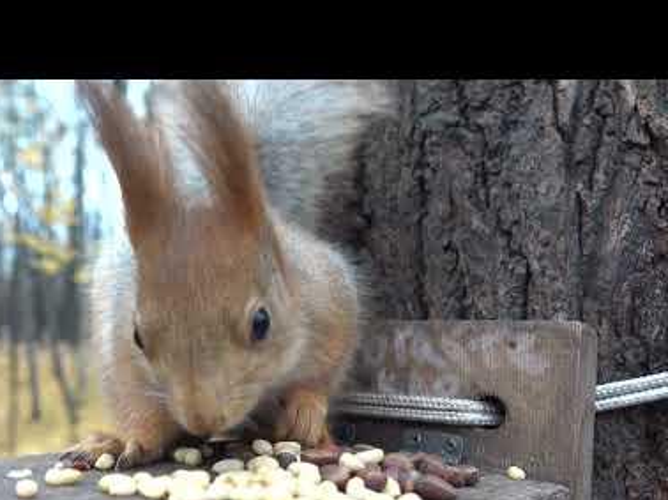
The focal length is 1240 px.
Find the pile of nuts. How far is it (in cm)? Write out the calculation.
Position in the image: (285, 483)
Edge pixels: (9, 476), (476, 483)
Apparent size = sqrt((476 - 9)**2 + (483 - 476)**2) = 467 px
Real size ~ 14.1 cm
Depth = focal length * real size / apparent size = 1240 * 14.1 / 467 = 37.4 cm
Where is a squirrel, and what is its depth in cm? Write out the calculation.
Position in the image: (225, 260)
Edge pixels: (161, 458), (264, 80)
Apparent size = sqrt((264 - 161)**2 + (458 - 80)**2) = 392 px
Real size ~ 13.2 cm
Depth = focal length * real size / apparent size = 1240 * 13.2 / 392 = 41.8 cm
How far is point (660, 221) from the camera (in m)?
0.436
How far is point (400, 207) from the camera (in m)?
0.499
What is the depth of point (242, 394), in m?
0.407
